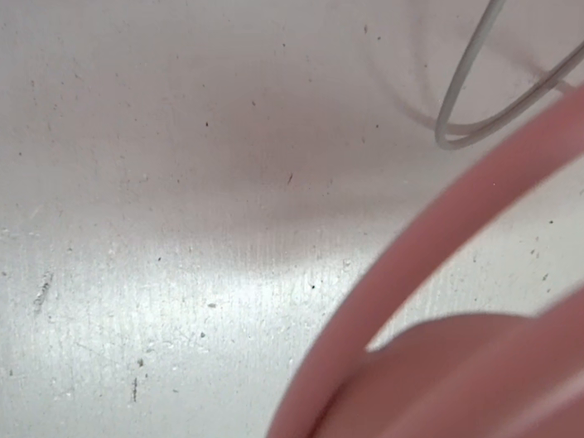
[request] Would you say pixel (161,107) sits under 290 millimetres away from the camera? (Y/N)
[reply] Y.
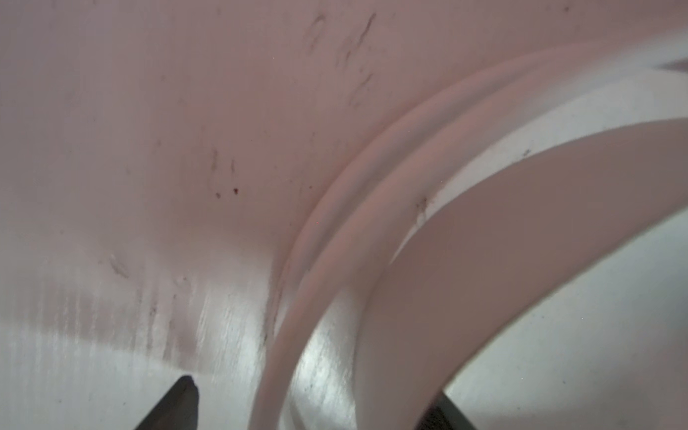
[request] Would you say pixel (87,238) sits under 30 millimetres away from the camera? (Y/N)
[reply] N.
